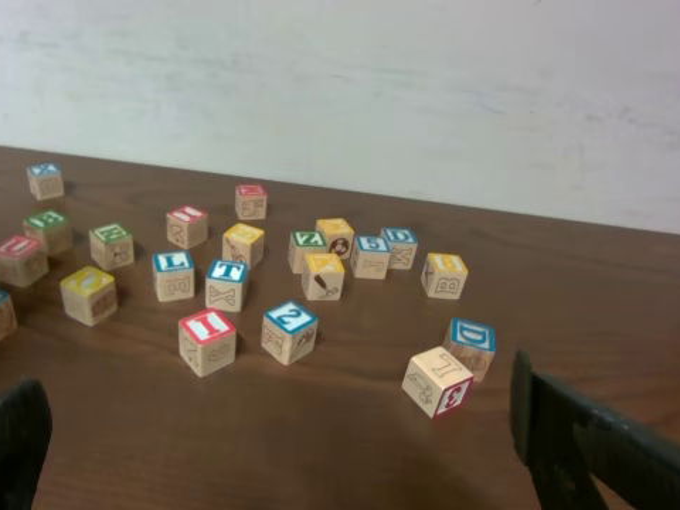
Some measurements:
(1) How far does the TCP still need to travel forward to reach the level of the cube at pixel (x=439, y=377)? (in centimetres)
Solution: 16.6 cm
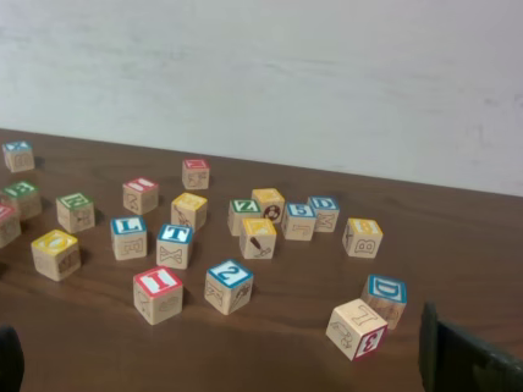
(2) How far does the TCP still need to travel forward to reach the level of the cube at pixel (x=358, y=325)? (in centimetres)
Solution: 16.6 cm
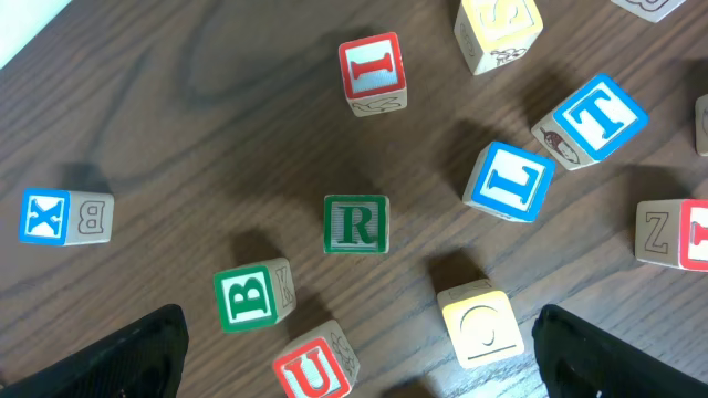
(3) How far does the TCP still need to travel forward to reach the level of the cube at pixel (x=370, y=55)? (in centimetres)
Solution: 11.6 cm
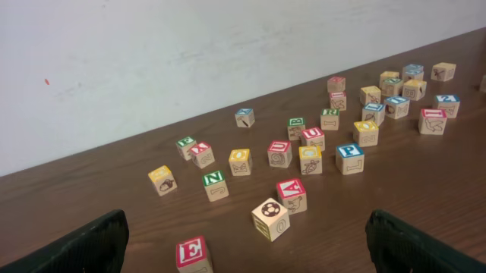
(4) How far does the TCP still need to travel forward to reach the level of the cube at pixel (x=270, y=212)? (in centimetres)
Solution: 14.0 cm
